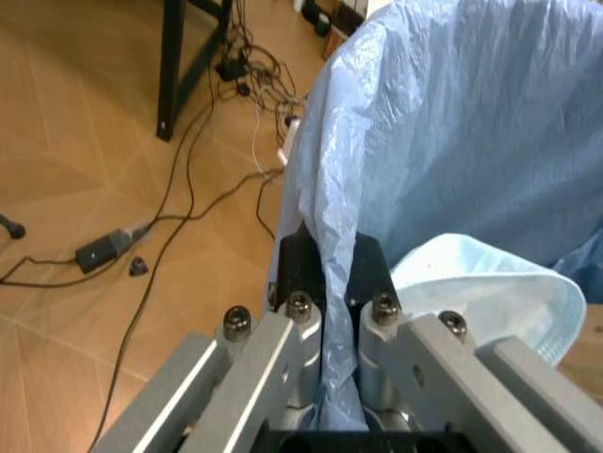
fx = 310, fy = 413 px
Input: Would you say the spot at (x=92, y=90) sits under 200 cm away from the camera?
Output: Yes
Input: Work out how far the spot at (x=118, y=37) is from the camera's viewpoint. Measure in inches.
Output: 54.4 in
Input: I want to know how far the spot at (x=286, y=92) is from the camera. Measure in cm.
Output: 171.1 cm
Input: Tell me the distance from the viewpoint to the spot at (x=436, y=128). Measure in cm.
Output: 16.5 cm
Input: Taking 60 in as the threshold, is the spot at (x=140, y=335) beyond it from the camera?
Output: No
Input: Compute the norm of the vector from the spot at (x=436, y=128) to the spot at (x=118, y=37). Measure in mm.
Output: 1638 mm
